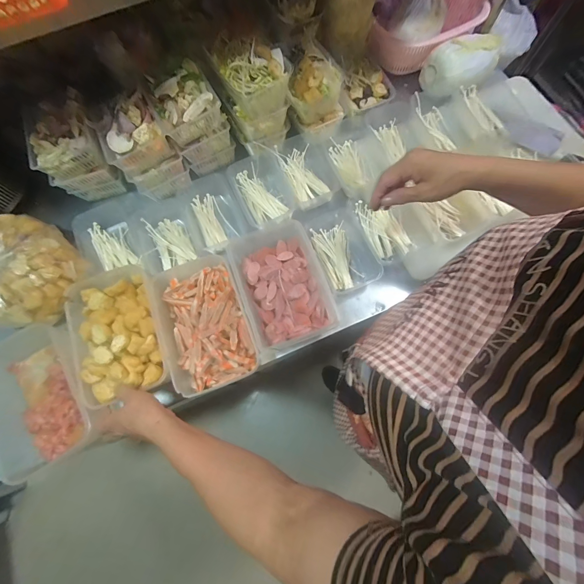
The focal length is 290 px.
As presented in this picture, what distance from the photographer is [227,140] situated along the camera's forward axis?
0.594 metres

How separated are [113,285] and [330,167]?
480 millimetres

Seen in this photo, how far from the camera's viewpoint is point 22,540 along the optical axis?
4.197 ft

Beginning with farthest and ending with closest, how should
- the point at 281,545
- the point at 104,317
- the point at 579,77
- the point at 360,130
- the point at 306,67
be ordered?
the point at 579,77, the point at 360,130, the point at 306,67, the point at 104,317, the point at 281,545

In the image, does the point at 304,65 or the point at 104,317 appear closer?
the point at 104,317

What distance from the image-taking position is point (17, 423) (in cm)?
53.4

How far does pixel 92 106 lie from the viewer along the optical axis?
1.764ft

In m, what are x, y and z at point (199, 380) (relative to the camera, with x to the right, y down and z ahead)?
(-0.162, 0.156, 0.516)

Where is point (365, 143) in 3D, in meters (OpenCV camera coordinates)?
(0.154, -0.309, 0.612)

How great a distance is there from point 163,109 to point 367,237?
1.429ft

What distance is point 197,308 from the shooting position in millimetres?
541

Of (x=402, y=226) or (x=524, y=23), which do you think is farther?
(x=524, y=23)

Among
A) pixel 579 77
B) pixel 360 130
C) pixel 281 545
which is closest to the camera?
pixel 281 545

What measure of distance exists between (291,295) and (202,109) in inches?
14.20

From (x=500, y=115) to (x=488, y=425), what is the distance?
70.8 centimetres

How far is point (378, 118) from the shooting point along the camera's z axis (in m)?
0.614

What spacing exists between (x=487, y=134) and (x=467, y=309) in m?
0.555

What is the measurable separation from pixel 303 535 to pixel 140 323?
381 mm

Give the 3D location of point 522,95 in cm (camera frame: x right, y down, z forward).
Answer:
(48.7, -41.5, 62.3)

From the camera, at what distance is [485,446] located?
0.537ft

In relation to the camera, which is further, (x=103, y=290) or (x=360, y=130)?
(x=360, y=130)

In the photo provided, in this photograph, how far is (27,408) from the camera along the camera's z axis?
21.45 inches

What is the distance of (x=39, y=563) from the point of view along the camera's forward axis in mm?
1291
